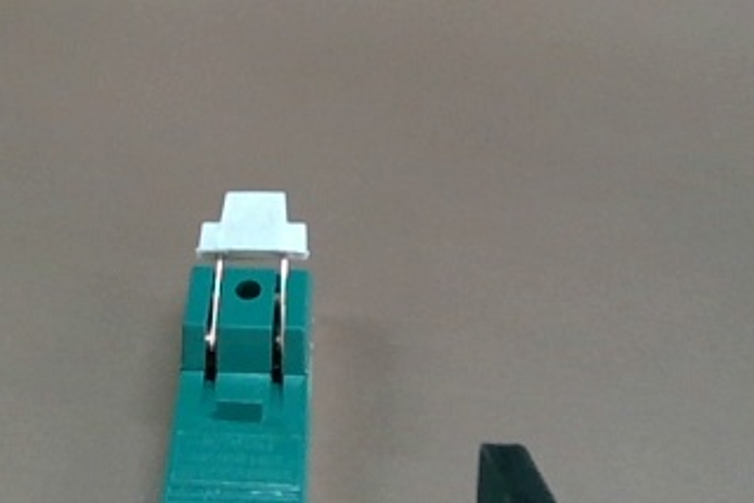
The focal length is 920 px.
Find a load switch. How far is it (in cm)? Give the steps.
Position in the image: (239, 435)
Edges: (174, 404), (308, 409)
Apparent size = sqrt((308 - 174)^2 + (409 - 404)^2) = 134 px
Physical size: about 4.3 cm
Depth = focal length * physical size / apparent size = 920 * 4.3 / 134 = 29.5 cm
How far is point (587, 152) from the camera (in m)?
0.440
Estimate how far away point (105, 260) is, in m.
0.387
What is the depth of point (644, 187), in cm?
42.1
